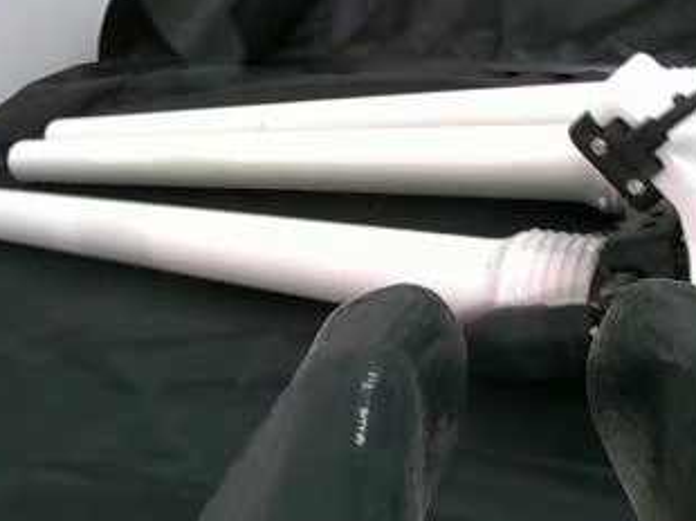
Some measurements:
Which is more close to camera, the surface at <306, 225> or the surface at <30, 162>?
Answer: the surface at <306, 225>
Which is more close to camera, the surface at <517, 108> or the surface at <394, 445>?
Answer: the surface at <394, 445>
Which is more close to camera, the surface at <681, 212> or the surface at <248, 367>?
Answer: the surface at <681, 212>
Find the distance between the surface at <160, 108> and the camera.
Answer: 64.4 cm
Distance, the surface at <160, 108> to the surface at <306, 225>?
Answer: 24.9 cm
